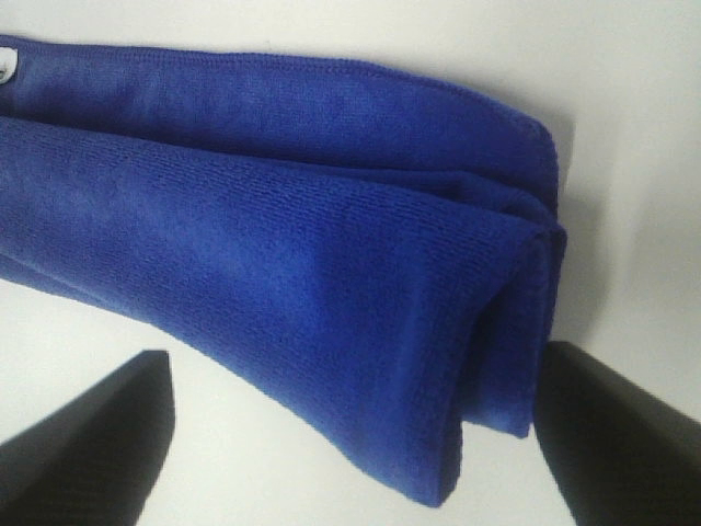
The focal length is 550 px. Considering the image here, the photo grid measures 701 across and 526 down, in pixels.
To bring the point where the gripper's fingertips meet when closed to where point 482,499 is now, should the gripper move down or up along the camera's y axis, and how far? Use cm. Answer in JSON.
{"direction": "down", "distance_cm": 6.0}

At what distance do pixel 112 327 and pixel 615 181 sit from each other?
0.223m

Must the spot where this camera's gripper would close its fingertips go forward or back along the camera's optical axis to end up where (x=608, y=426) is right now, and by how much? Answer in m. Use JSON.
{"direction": "back", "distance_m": 0.029}

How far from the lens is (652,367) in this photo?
0.554 feet

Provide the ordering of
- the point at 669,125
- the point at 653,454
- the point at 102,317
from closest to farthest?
the point at 653,454, the point at 669,125, the point at 102,317

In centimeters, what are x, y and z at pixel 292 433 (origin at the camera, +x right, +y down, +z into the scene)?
(-2.4, 7.9, 22.9)

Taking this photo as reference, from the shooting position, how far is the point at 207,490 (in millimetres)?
253

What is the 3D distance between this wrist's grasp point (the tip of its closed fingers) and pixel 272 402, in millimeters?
121

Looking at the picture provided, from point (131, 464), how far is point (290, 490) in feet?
0.488

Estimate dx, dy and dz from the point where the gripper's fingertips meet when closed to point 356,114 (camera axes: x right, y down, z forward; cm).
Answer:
(0.2, -7.1, 4.9)

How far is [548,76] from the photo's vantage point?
0.169 meters

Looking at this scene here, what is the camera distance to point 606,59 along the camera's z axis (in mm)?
162

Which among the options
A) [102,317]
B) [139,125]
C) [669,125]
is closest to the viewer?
[669,125]

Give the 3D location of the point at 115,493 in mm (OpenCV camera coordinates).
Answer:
(-40, 42, 93)

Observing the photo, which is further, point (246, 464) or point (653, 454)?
point (246, 464)

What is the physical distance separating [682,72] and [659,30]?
0.53 inches

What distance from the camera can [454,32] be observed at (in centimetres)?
17.9

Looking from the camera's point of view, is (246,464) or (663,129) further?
(246,464)

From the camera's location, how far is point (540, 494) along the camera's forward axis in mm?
189

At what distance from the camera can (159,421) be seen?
111 millimetres

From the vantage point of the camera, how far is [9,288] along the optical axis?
11.36 inches

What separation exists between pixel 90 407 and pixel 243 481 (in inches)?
6.70

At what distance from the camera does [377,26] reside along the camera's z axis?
18.8 cm

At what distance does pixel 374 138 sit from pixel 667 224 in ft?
0.293

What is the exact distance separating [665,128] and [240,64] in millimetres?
137

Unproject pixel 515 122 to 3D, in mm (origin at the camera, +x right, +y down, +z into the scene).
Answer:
(46, -34, 152)
